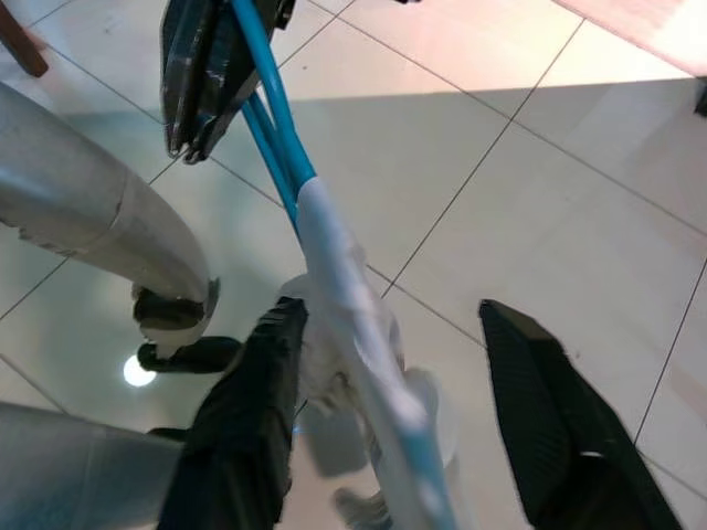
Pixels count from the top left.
Query: ok so the surface at 415,265 and the surface at 64,202, which one is further away from the camera in this shot
a) the surface at 64,202
b) the surface at 415,265
Result: b)
Query: ok so the surface at 57,19 and the surface at 646,306, which one is further away from the camera in this shot
a) the surface at 57,19
b) the surface at 646,306
Result: a)
Query: Checking: how far is the surface at 646,306 from the surface at 623,204?
a) 11.4 centimetres
b) 22.4 centimetres
Result: b)
